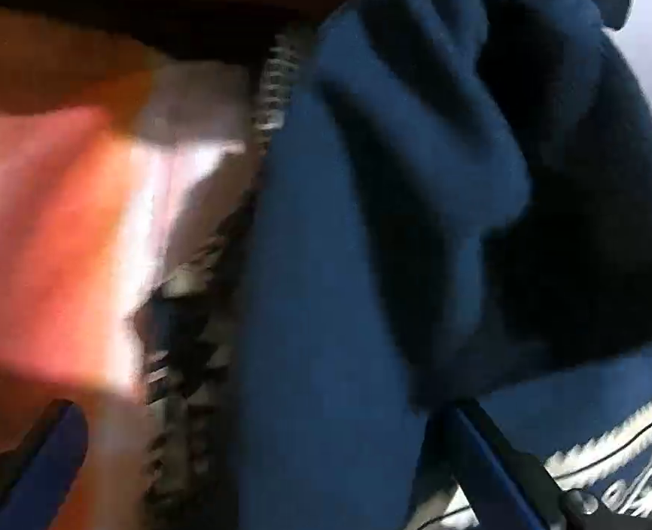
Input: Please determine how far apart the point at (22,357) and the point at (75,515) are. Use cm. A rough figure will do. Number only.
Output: 4
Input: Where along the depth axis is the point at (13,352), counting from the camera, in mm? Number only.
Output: 85
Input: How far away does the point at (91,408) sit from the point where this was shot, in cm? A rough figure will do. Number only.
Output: 10
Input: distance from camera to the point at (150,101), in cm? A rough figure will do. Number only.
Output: 13
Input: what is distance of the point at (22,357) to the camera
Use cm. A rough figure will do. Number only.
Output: 9
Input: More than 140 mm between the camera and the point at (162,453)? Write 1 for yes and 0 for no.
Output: 0
